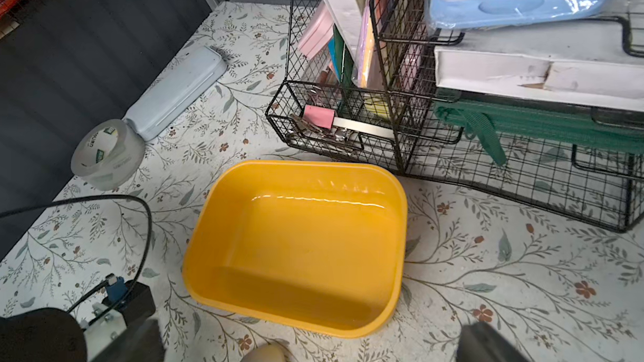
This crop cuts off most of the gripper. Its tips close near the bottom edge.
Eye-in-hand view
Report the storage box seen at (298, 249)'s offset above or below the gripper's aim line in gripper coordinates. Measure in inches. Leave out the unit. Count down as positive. 8.6
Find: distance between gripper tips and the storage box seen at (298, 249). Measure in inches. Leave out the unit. 13.7
